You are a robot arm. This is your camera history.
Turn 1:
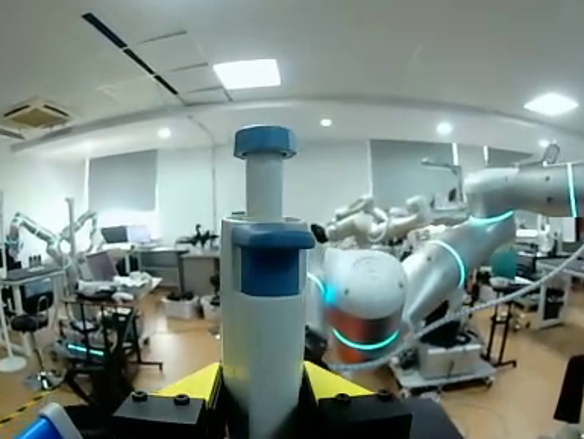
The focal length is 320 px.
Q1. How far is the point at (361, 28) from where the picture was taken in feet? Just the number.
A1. 7.0

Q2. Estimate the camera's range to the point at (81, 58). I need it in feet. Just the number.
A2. 6.7

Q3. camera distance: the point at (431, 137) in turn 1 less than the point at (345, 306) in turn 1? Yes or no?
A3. No.

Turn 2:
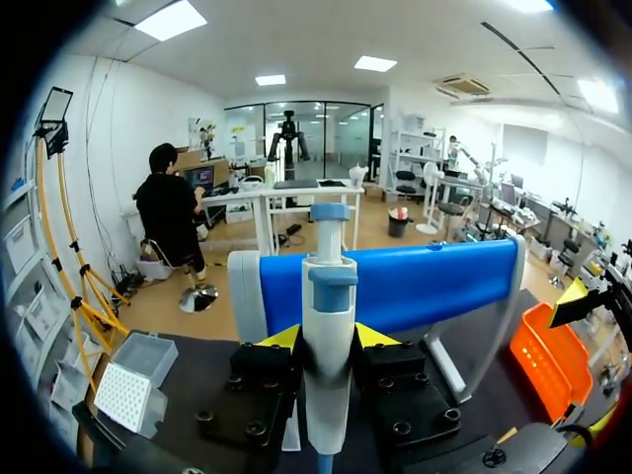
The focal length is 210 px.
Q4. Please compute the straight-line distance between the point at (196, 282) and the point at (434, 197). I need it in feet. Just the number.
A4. 9.9

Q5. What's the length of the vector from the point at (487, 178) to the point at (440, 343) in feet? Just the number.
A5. 9.1

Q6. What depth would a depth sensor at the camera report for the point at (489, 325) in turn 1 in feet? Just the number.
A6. 9.5

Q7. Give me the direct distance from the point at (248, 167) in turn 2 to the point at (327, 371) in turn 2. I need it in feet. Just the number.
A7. 12.7

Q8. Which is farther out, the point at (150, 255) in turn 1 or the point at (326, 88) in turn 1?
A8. point at (150, 255) in turn 1

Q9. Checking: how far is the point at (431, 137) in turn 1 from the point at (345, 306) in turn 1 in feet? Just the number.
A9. 17.6

